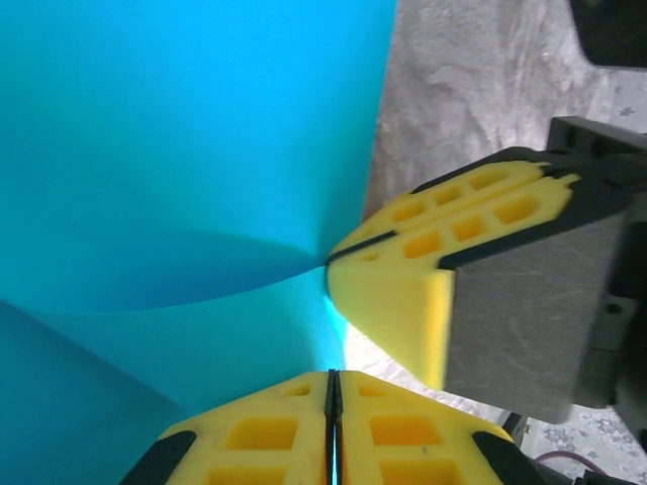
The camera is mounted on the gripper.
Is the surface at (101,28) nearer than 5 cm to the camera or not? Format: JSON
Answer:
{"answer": false}
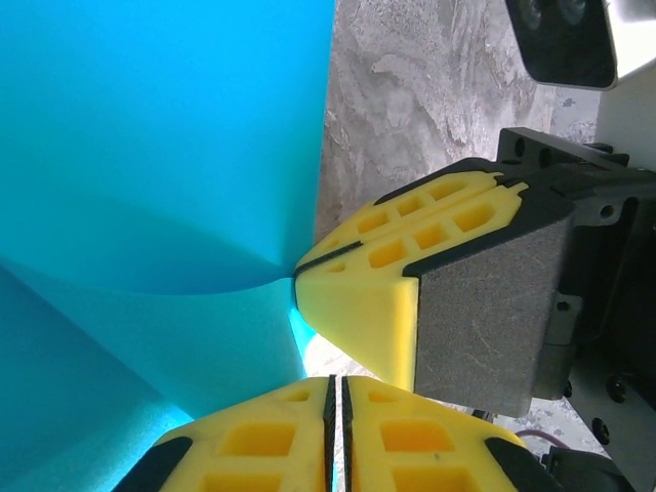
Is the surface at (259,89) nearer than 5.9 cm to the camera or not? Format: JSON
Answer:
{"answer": false}
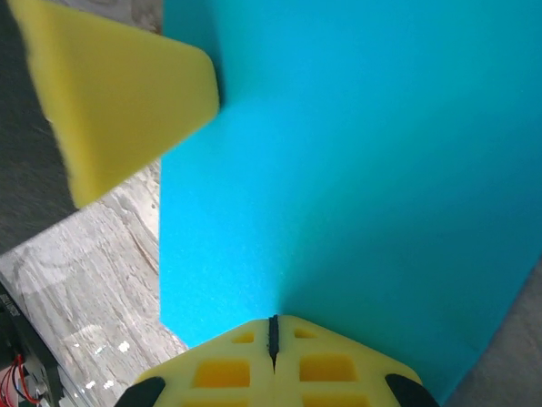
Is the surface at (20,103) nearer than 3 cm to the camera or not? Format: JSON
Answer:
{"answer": false}
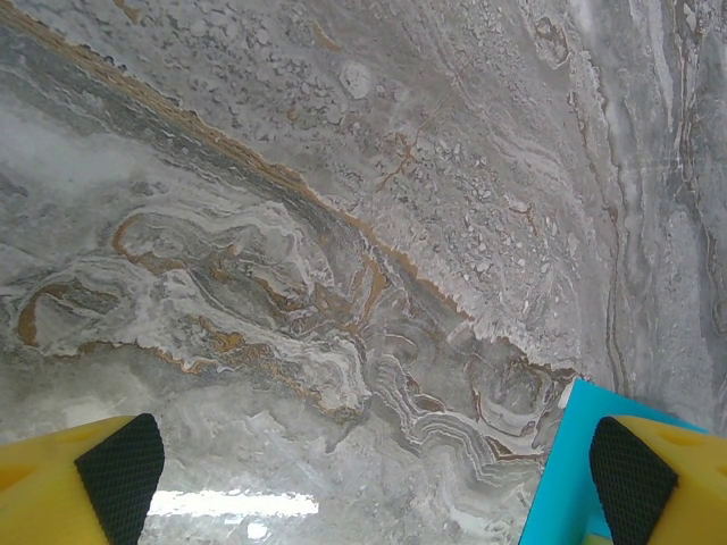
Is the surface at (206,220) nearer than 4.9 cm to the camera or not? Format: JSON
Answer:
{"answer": false}
